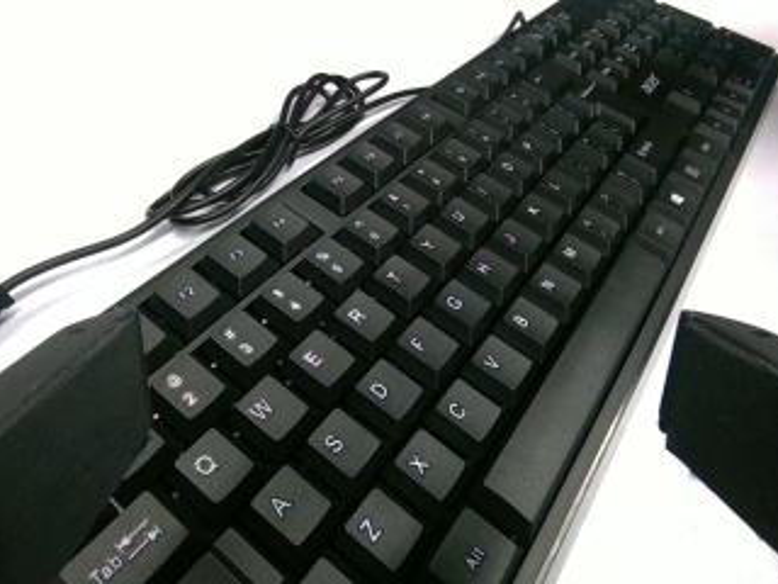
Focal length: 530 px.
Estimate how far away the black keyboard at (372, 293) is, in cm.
15.9
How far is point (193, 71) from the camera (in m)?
0.255
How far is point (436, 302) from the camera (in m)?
0.158
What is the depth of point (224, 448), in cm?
12.3
